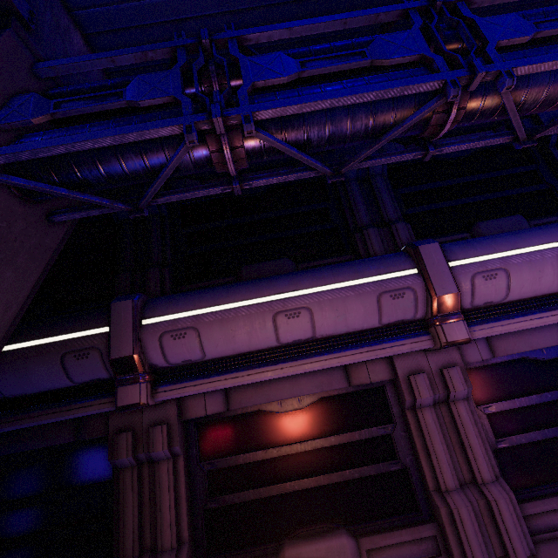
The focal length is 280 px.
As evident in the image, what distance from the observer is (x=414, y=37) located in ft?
9.37

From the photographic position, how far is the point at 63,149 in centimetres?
258

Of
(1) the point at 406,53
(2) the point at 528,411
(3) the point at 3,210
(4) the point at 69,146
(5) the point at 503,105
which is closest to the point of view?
(4) the point at 69,146

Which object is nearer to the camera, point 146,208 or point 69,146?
point 69,146

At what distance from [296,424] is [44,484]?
4539 mm

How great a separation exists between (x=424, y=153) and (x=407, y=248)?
166cm

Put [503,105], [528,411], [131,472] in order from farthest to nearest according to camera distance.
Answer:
[528,411] → [131,472] → [503,105]

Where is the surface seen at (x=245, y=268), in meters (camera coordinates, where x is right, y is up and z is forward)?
(-0.68, 0.20, 5.66)

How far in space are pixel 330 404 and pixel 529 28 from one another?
5641mm

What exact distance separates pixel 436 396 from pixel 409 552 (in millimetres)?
2326

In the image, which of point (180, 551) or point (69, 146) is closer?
point (69, 146)

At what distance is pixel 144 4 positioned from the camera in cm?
375

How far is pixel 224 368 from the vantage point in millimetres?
4617

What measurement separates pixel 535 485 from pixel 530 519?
1.89ft

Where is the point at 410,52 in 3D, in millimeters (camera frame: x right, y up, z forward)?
(1310, 2259, 2785)

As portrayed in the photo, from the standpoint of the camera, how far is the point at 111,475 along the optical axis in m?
4.90

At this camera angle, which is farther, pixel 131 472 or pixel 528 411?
pixel 528 411

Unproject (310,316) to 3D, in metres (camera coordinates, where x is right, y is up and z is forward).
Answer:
(0.51, -0.59, 4.43)

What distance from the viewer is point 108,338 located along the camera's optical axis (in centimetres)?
434

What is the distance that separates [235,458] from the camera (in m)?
4.86

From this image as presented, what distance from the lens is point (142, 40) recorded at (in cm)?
411

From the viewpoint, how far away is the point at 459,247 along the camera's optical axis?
15.7 ft

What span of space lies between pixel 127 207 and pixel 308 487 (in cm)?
512
